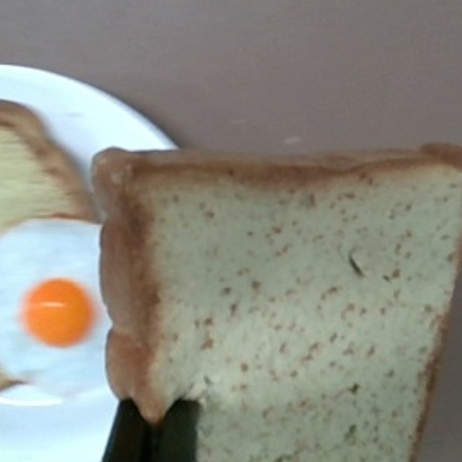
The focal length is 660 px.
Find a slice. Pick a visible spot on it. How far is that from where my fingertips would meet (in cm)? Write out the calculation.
Where the fingertips would meet: pixel (160, 442), depth ≈ 16.4 cm
Slice: pixel (277, 288), depth ≈ 15.2 cm
Forward = object depth − fingertip depth = 15.2 − 16.4 = -1.2 cm
Right of the fingertips ≈ 2.8 cm
Down from the fingertips ≈ -4.0 cm
Straight-line distance = √(forward² + right² + down²) = √((-1.2)² + 2.8² + (-4.0)²) = 5.0 cm
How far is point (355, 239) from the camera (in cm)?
15.6
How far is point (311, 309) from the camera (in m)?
0.16
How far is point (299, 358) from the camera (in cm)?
15.7
